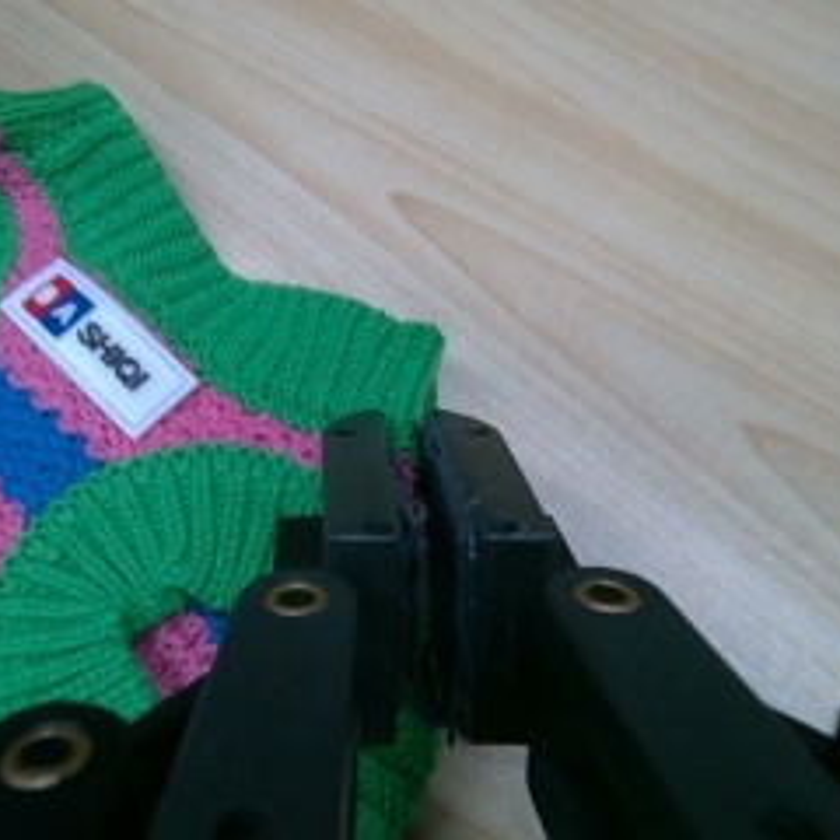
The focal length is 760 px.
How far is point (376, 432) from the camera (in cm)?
9.4
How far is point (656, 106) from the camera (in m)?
0.158
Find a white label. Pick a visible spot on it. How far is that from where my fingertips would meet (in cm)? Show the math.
Where the fingertips would meet: pixel (401, 463), depth: about 11.2 cm
White label: pixel (82, 327), depth: about 11.5 cm
Forward = object depth - fingertip depth = 11.5 - 11.2 = 0.3 cm
Right of the fingertips: about -4.8 cm
Down from the fingertips: about -2.0 cm
Distance = sqrt(forward^2 + right^2 + down^2) = sqrt(0.3^2 + (-4.8)^2 + (-2.0)^2) = 5.2 cm
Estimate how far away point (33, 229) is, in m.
0.134
